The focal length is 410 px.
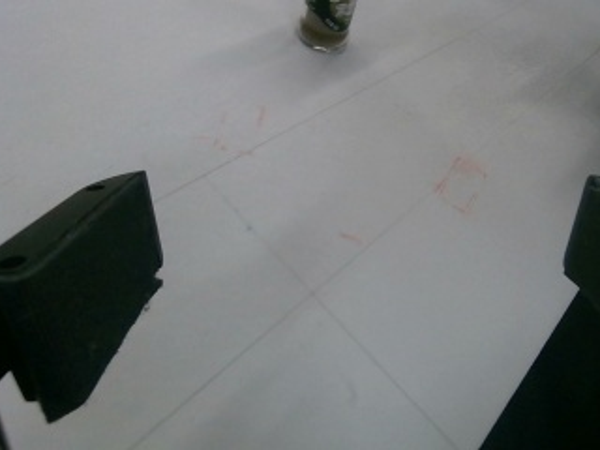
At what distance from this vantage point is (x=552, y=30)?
1.336 feet

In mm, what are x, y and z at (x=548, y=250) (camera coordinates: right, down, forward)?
(161, 16, 249)

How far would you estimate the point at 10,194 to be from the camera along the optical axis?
0.209m

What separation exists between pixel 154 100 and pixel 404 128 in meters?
0.165

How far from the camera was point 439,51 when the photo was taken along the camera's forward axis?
13.53 inches

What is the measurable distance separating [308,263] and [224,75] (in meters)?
0.147

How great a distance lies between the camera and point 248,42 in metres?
0.302

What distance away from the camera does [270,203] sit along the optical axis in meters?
0.232

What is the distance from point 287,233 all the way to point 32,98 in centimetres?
16.4

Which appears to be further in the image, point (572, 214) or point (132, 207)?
point (572, 214)

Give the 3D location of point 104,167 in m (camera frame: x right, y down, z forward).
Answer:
(-0.104, -0.031, 0.226)

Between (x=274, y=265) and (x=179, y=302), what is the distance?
49mm

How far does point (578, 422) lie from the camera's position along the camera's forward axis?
0.642 ft

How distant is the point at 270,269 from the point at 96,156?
11.4 cm

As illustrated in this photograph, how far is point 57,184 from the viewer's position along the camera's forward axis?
0.216 meters

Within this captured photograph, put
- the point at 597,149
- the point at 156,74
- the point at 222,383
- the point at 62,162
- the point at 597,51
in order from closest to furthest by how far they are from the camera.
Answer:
the point at 222,383 → the point at 62,162 → the point at 156,74 → the point at 597,149 → the point at 597,51

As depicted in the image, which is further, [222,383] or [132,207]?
[222,383]

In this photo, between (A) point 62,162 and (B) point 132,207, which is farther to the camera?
(A) point 62,162

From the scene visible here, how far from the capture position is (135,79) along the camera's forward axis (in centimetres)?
26.3

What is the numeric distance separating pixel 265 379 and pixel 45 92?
205 millimetres

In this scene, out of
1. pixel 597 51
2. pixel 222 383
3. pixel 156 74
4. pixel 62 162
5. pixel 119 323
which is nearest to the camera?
pixel 119 323

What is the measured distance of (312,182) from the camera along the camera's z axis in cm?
24.5

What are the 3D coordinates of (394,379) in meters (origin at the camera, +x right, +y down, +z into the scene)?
(0.046, 0.075, 0.193)
